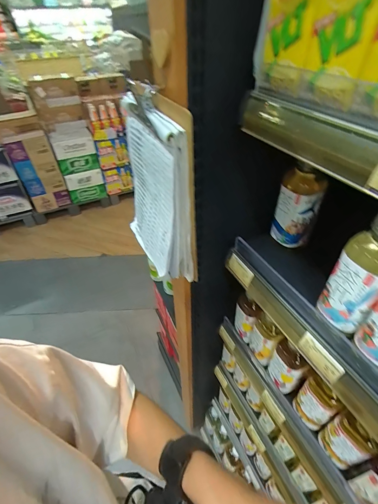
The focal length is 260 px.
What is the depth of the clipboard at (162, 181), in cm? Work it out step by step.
Endpoints: (149, 86), (166, 280)
True size ≈ 34.4 cm
Size in the image = √((166 - 149)² + (280 - 86)²) = 195 px
Distance = focal length · true size / size in the image = 260 · 34.4 / 195 = 45.9 cm
